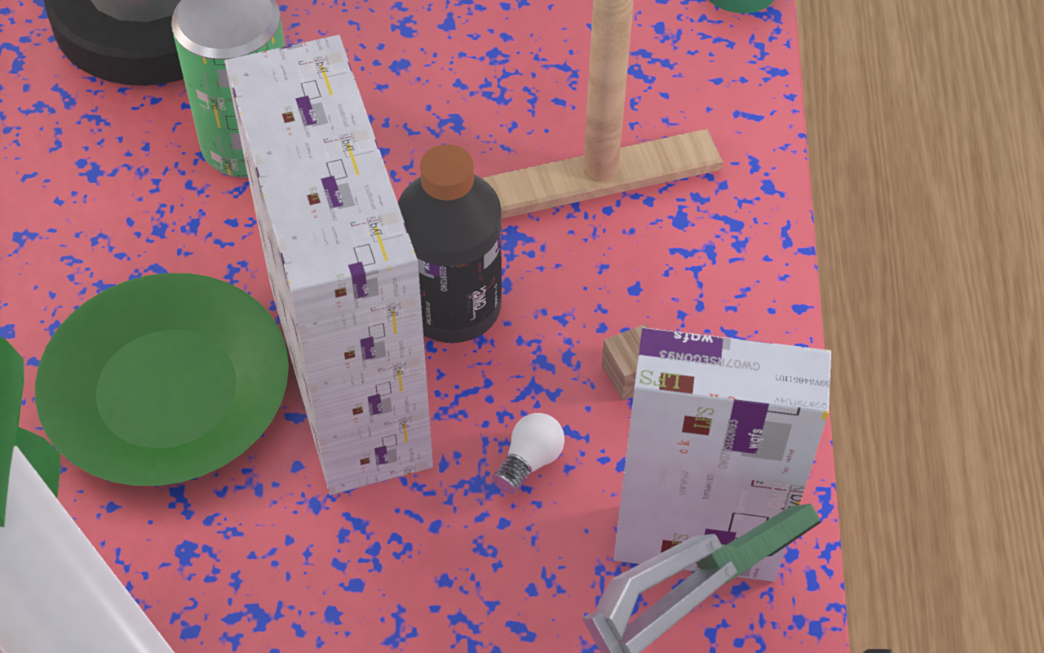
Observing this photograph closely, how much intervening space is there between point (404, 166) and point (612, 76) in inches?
6.90

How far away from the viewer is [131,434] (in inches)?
38.62

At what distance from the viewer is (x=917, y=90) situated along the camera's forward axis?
7.390 feet

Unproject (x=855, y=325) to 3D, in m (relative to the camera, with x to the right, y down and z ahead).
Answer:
(0.411, -0.002, 2.036)

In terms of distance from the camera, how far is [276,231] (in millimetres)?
811

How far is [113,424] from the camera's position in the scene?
0.985m

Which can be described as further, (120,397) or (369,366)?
(120,397)

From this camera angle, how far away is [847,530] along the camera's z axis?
187.9 cm

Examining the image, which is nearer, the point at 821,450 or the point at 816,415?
the point at 816,415

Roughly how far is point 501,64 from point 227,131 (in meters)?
0.209

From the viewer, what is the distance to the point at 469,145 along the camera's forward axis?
1.112 metres

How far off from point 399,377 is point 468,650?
15.8cm

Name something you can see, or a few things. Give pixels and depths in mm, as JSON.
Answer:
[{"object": "bulb", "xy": [529, 450], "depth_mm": 953}]

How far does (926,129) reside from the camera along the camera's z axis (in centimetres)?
221.4

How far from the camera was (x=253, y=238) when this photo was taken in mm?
1067

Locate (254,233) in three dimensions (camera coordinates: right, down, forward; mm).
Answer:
(-173, -60, 1070)

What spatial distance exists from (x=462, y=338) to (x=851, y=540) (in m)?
0.974

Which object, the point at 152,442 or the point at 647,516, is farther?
the point at 152,442
